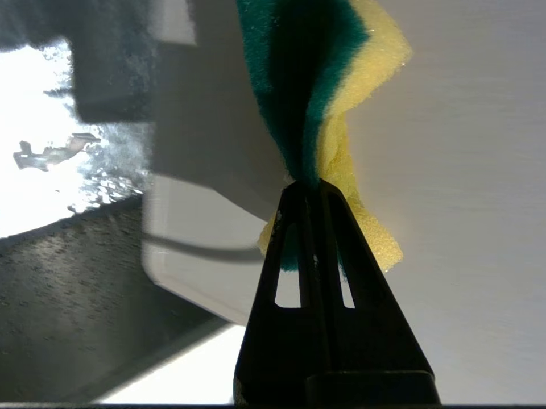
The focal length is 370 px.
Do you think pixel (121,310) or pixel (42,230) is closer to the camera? Pixel (121,310).
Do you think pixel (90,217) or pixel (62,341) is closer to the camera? Pixel (62,341).
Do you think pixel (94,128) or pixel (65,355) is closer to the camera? Pixel (65,355).
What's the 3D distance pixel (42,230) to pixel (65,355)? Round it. ~0.16 m.
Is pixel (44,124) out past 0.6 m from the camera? No.
